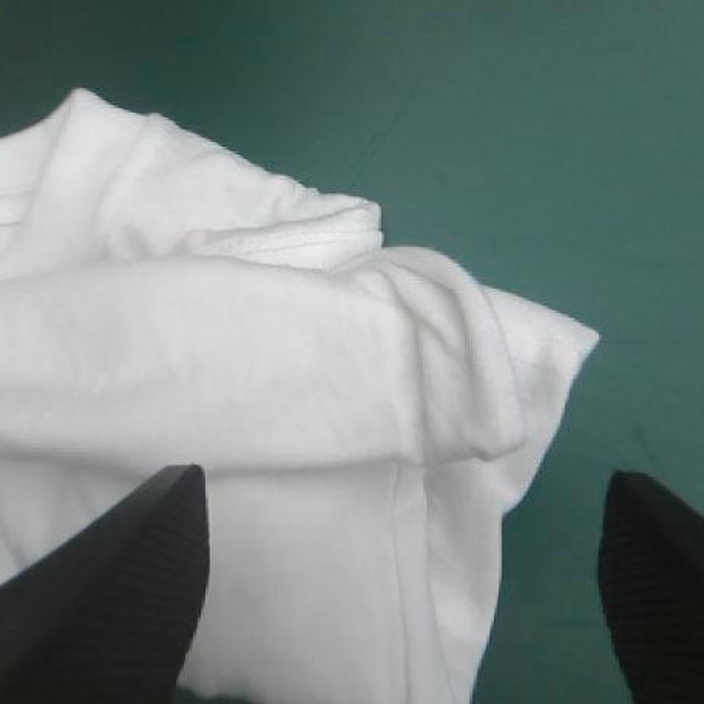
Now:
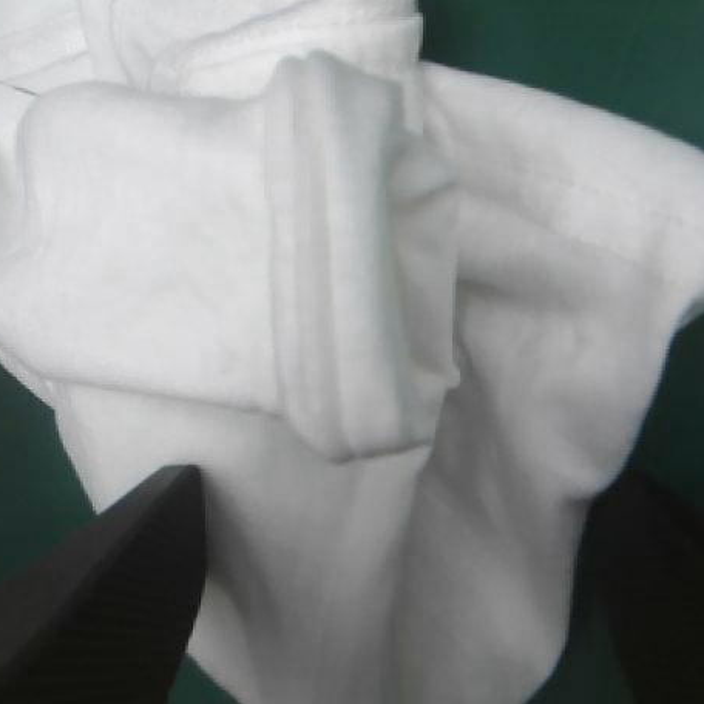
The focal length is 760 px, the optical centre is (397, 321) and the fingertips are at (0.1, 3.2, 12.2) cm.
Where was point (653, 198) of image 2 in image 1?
[541, 331]
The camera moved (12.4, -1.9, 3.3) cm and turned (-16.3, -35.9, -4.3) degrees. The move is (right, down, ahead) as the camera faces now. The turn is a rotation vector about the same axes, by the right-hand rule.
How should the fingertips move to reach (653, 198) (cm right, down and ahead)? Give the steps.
Same point in image 1: (541, 331)
Lens distortion: small
Corrected for the turn = (541, 331) rotated by (16.3, 35.9, 4.3) degrees = (1240, 96)
Disparity in x = 1240 - 653 = 587 px
Pixels from centre = 1240 - 397 = 843 px
Depth = (focal length × move right - pixels from centre × move ahead) / disparity = (760 × 12.4 - 843 × 3.3) / 587 = (9424 - 2781.9) / 587 = 6642.1 / 587 = 11.3 cm
Right of the camera = (x - centre x) × depth / focal length = (653 - 397) × 11.3 / 760 = 3.8 cm
Down from the camera = (y - centre y) × depth / focal length = (198 - 321) × 11.3 / 760 = -1.8 cm
Offset = (right, down, depth) - fingertips = (3.8, -1.8, 11.3) - (0.1, 3.2, 12.2) = (3.7, -5.0, -0.9) cm
Between the fingers? no
